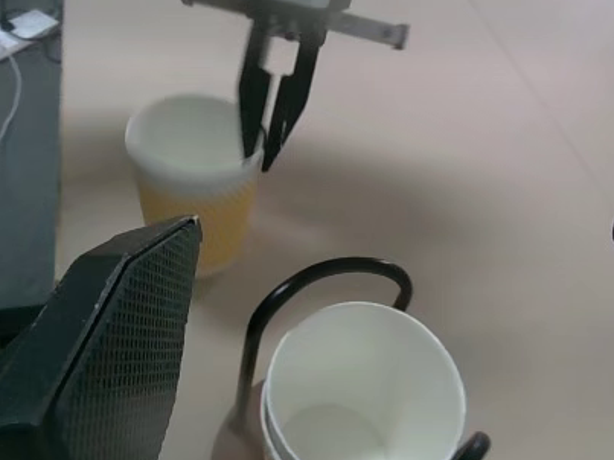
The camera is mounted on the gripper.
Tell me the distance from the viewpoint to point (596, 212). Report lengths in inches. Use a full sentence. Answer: The range from the camera to point (596, 212) is 17.0 in.
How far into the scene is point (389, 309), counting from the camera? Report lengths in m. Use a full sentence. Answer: The depth of point (389, 309) is 0.241 m.
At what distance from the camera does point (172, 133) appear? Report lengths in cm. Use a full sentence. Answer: Point (172, 133) appears at a camera distance of 30.4 cm.
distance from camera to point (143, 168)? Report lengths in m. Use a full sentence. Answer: Along the camera's viewing axis, point (143, 168) is 0.288 m out.
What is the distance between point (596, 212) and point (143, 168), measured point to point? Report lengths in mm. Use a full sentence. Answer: The distance of point (596, 212) from point (143, 168) is about 325 mm.
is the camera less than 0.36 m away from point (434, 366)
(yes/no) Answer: yes
